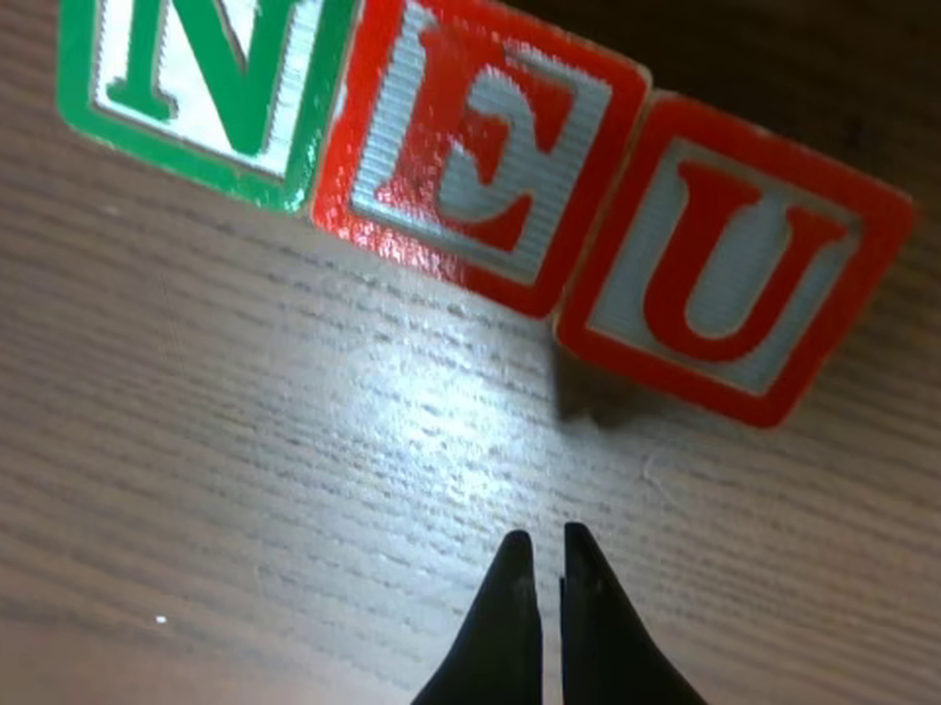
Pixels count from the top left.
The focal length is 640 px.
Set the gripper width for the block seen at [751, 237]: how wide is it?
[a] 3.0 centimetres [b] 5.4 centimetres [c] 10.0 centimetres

[a] 3.0 centimetres

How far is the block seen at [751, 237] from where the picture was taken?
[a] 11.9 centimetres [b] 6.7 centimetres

[b] 6.7 centimetres

